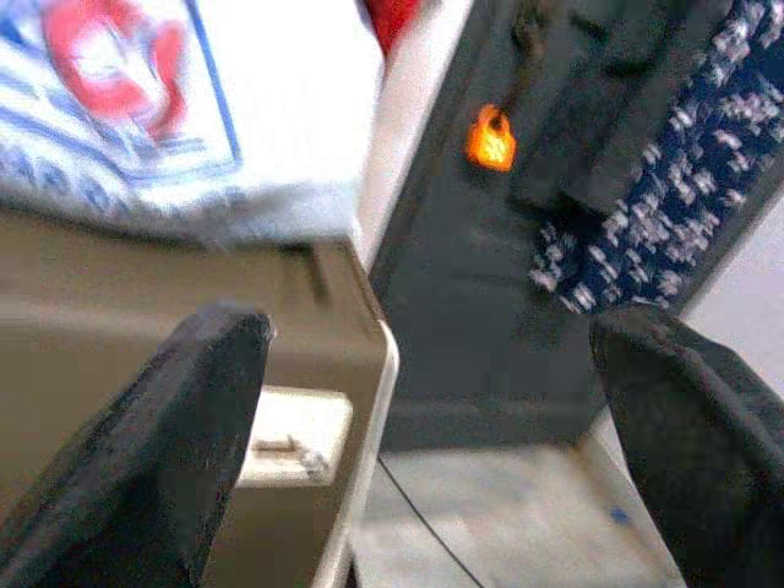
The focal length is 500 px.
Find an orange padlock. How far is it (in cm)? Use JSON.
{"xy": [491, 146], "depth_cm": 76.7}
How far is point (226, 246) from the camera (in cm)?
33.9
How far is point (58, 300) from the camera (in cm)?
24.8
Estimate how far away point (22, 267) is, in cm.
26.2
